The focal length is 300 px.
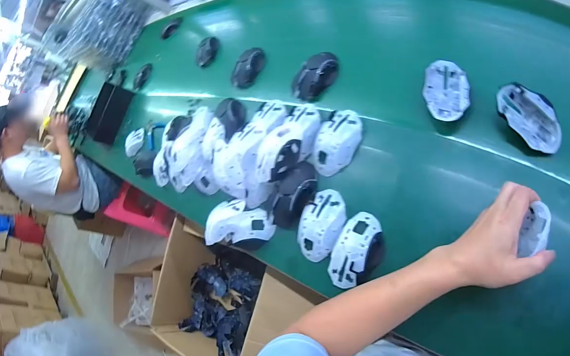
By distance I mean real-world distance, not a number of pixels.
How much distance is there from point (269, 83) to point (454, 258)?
136.9 cm

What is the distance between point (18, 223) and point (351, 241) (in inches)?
175.98

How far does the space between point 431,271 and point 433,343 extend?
154mm

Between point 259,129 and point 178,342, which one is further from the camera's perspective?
point 178,342

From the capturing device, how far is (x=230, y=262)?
899mm

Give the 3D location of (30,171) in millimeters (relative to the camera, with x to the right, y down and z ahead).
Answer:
(-1071, -77, 947)

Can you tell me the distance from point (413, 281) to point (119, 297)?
1.875 metres

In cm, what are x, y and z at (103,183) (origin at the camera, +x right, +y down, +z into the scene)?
(-88.1, 0.2, 128.6)

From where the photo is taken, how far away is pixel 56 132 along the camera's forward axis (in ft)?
3.659

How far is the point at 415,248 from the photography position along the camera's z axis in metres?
0.408

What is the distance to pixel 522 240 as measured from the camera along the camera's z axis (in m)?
0.291

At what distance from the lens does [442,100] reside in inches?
16.81

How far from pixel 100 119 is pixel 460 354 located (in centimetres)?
122.9

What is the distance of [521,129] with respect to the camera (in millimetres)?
344

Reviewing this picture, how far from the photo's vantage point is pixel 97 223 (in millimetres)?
1849

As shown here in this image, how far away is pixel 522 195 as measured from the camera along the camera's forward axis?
10.35 inches

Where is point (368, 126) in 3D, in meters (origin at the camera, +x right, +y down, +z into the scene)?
(0.143, -0.090, 0.502)

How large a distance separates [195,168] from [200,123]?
0.116 meters

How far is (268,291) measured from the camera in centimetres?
60.8
